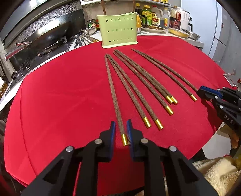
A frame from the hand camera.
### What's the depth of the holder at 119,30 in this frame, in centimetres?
25.6

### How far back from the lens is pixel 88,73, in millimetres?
212

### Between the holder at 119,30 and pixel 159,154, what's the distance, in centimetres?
35.4

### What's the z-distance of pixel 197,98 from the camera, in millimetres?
146

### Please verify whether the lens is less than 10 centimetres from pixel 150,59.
No

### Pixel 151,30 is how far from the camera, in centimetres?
46.2

